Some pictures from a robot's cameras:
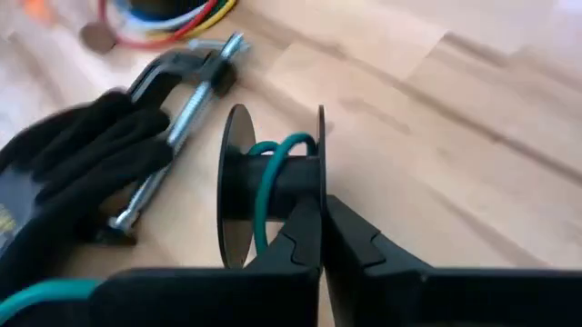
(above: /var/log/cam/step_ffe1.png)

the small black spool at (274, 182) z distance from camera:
10.8 cm
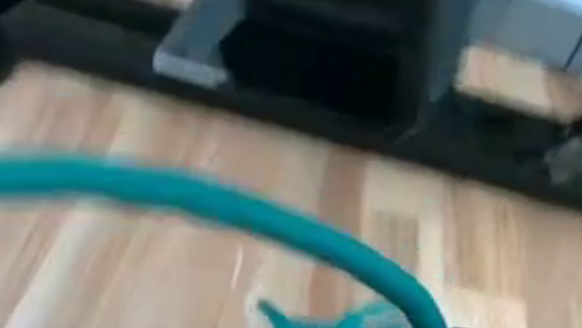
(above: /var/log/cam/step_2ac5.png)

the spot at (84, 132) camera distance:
35.0 cm
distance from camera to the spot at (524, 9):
269.9 cm
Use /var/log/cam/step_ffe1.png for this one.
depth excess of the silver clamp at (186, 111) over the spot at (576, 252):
7.7 cm
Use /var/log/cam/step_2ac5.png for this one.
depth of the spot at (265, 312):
28.5 cm
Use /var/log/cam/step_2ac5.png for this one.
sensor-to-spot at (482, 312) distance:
31.0 cm
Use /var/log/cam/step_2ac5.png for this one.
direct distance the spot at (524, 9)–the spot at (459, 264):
260.7 cm
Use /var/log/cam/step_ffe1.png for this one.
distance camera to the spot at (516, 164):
13.7 cm
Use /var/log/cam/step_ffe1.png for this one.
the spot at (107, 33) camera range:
26.7 cm
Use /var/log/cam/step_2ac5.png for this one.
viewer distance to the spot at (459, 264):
33.1 cm
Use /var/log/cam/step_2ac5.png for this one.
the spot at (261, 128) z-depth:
38.3 cm
